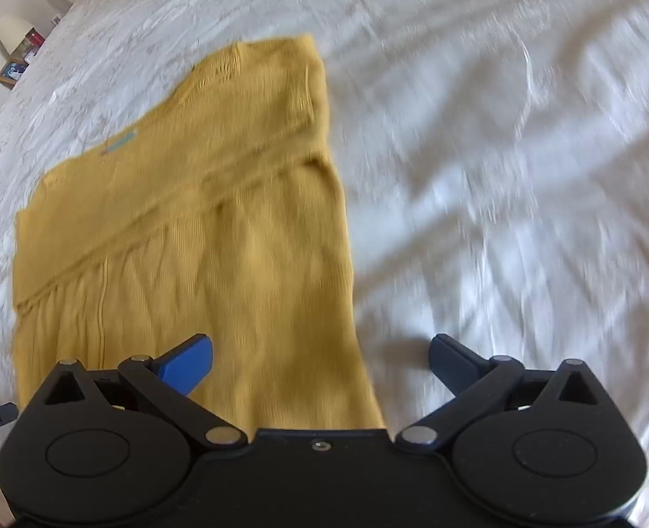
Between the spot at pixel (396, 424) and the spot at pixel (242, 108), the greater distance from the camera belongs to the spot at pixel (242, 108).
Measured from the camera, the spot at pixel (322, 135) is 20.2 cm away.
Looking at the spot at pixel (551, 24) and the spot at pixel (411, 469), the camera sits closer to the spot at pixel (411, 469).
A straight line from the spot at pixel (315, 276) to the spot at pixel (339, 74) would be 15.7 cm long.
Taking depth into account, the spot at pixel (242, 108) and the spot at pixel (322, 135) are 8.0 cm apart.
